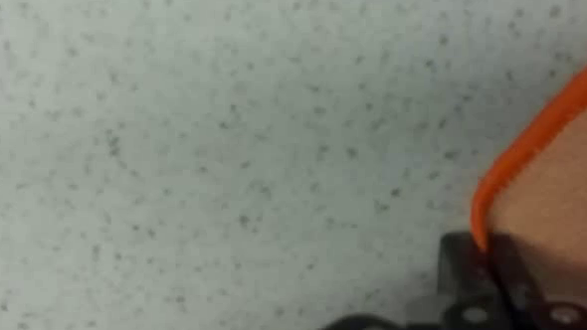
**Question:** The spot at pixel (557, 236) — depth?
**Answer:** roughly 16.4 centimetres

**Question:** What's the z-distance of the spot at pixel (217, 20) from the camera?
**Answer:** roughly 15.4 centimetres

**Question:** I want to know how far the spot at pixel (581, 46) is from the camera.
**Answer:** roughly 15.1 centimetres

**Question:** How much distance separates the camera from the spot at pixel (174, 275)?
**Answer:** roughly 17.7 centimetres

**Question:** What's the range from the camera to the spot at pixel (166, 182)?
**Answer:** roughly 16.8 centimetres

